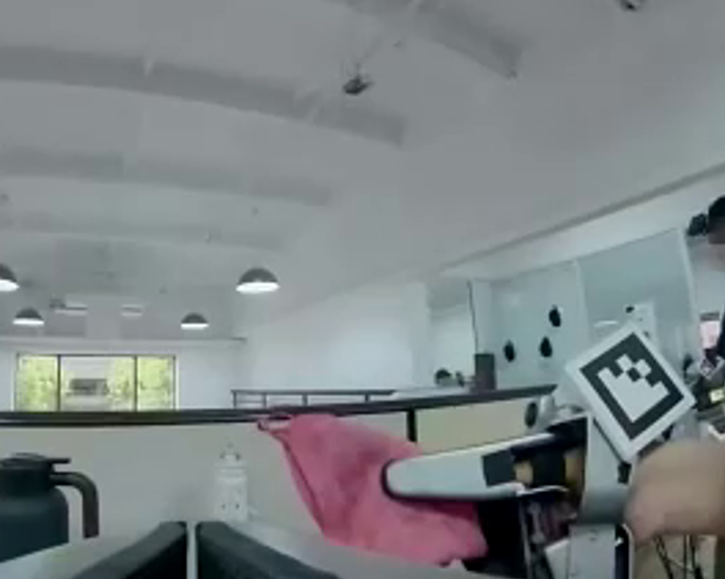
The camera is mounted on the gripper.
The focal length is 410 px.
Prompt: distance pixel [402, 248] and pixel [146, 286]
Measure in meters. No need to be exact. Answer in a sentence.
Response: Measured point to point, pixel [402, 248] and pixel [146, 286] are 3.8 metres apart.

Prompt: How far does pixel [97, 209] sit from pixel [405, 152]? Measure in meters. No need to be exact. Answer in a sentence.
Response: The distance of pixel [405, 152] from pixel [97, 209] is about 3.8 metres.

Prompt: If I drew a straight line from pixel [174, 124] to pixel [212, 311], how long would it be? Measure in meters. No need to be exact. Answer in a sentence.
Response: The distance separating pixel [174, 124] and pixel [212, 311] is roughly 3.2 metres.

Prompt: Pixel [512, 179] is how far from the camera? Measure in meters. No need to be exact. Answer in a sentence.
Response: Along the camera's viewing axis, pixel [512, 179] is 3.9 metres out.

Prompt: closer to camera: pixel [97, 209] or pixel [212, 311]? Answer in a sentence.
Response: Of pixel [97, 209] and pixel [212, 311], the shallower in depth is pixel [97, 209].

